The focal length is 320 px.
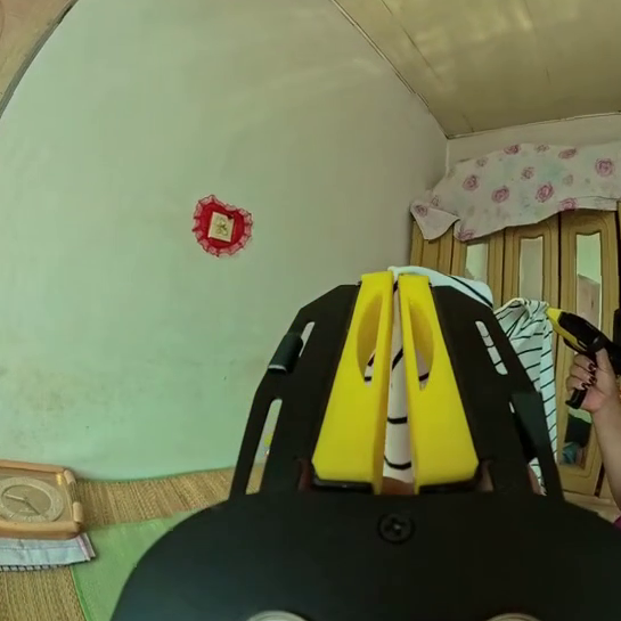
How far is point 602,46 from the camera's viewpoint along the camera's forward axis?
3.116 ft

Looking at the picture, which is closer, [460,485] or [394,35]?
[460,485]

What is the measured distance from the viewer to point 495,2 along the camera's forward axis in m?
1.062

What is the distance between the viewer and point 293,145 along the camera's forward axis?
4.870ft

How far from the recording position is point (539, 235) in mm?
1532

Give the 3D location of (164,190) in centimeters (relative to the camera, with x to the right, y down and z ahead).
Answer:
(-57.6, -43.2, 114.0)

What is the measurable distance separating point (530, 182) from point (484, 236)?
457mm

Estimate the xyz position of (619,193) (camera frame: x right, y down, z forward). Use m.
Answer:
(1.602, -0.622, 1.080)

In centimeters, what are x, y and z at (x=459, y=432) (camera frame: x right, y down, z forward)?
(3.2, 2.8, 6.4)

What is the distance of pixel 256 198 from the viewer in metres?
1.399

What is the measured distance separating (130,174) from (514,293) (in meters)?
1.996

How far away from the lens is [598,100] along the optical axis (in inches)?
54.73

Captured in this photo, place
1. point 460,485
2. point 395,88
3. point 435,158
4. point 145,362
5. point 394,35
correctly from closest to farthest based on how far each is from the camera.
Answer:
point 460,485, point 145,362, point 394,35, point 395,88, point 435,158

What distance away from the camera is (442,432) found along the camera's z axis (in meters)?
0.066

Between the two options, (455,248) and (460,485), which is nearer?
(460,485)

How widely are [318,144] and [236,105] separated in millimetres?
501

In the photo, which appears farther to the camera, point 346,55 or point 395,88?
point 395,88

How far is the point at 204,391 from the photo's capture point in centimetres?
130.8

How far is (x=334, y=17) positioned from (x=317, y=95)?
642 mm

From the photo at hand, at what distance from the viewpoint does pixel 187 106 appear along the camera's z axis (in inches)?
44.54

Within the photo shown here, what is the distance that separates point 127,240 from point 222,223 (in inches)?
15.65

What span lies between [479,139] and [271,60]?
2027mm

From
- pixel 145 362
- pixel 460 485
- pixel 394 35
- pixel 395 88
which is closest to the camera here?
pixel 460 485
